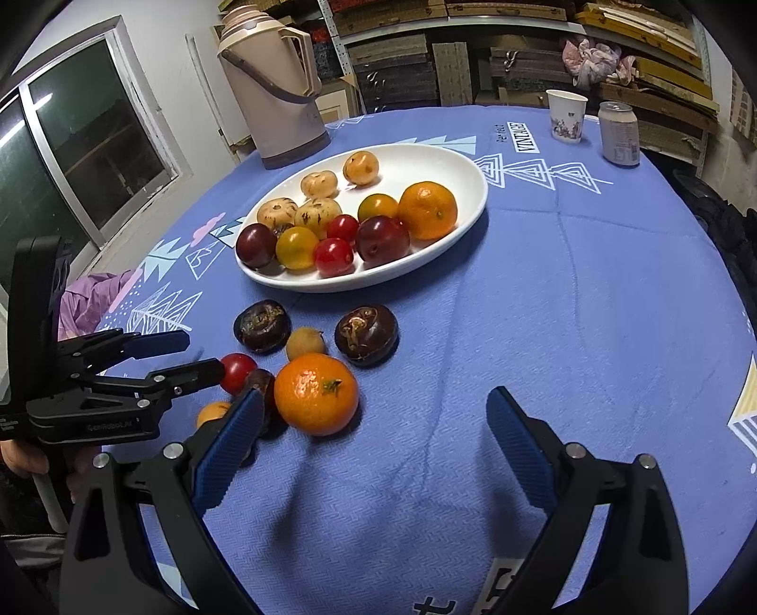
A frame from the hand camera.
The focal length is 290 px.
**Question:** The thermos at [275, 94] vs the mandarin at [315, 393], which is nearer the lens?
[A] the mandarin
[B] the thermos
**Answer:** A

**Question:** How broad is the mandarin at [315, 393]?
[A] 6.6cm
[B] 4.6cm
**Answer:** B

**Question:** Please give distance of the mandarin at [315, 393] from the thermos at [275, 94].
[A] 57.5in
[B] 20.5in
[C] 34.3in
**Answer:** B

